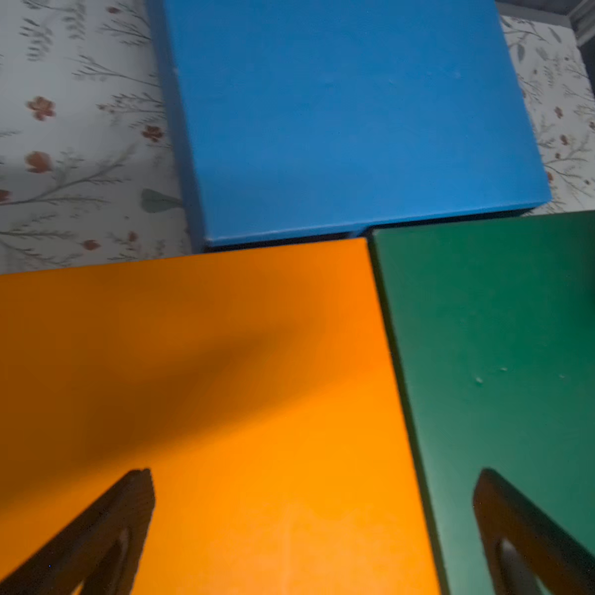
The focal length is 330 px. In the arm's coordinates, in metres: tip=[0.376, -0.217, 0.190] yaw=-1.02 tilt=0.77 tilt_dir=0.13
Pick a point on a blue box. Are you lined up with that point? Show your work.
Blue box: at (347, 116)
Going straight down, the gripper lands at: (260, 448)
Error right in the image ≈ 0.042 m
Error up in the image ≈ 0.164 m
Image right, in the arm's axes = (cos(yaw), sin(yaw)) = (cos(-1.02), sin(-1.02)) = (0.523, -0.852)
Image up, in the arm's axes = (-sin(yaw), cos(yaw)) = (0.852, 0.523)
Move = error right · image right + error up · image up = 0.042 · (0.523, -0.852) + 0.164 · (0.852, 0.523) = (0.162, 0.050) m
Target = tip + move = (0.376, -0.217) + (0.162, 0.050) = (0.538, -0.167) m
Length of the move = √(0.162² + 0.050²) = 0.170 m
Lined up (within 0.02 m)? 0.170 ≥ 0.02, so no
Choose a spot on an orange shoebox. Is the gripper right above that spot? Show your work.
Orange shoebox: at (208, 368)
Going straight down, the gripper lands at: (260, 448)
Error right in the image ≈ -0.025 m
Error up in the image ≈ 0.033 m
Image right, in the arm's axes = (cos(yaw), sin(yaw)) = (cos(-1.02), sin(-1.02)) = (0.523, -0.852)
Image up, in the arm's axes = (-sin(yaw), cos(yaw)) = (0.852, 0.523)
Move = error right · image right + error up · image up = -0.025 · (0.523, -0.852) + 0.033 · (0.852, 0.523) = (0.015, 0.039) m
Target = tip + move = (0.376, -0.217) + (0.015, 0.039) = (0.391, -0.178) m
Length of the move = √(0.015² + 0.039²) = 0.042 m
Lined up (within 0.02 m)? 0.042 ≥ 0.02, so no
